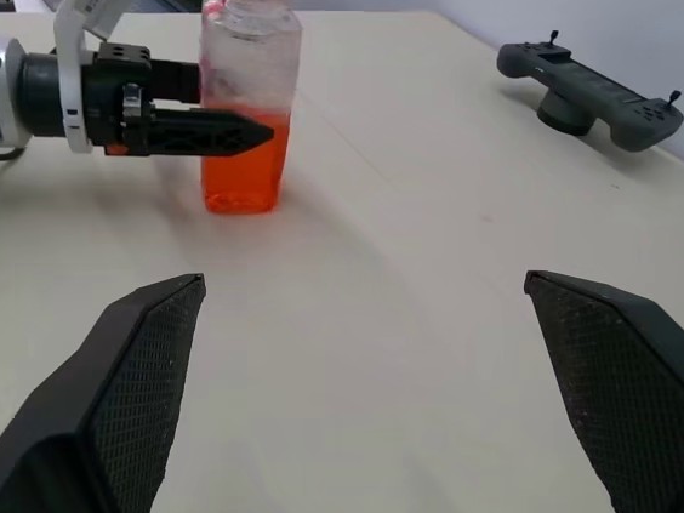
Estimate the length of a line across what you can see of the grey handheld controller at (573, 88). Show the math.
True size ~ 21.3 cm
Opposite edges: (499, 52), (669, 135)
Apparent size = sqrt((669 - 499)**2 + (135 - 52)**2) = 189 px
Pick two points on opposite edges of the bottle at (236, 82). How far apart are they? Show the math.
True size ~ 5.9 cm
Opposite edges: (203, 81), (295, 85)
Apparent size = sqrt((295 - 203)**2 + (85 - 81)**2) = 92 px
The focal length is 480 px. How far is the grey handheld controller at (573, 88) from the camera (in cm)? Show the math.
Depth = focal length * true size / apparent size = 480 * 21.3 / 189 = 54.1 cm
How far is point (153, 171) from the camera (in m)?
0.364
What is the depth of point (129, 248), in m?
0.298
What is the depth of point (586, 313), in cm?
8.2
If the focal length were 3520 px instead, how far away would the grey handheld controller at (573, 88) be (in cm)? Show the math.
Depth = focal length * true size / apparent size = 3520 * 21.3 / 189 = 396.7 cm
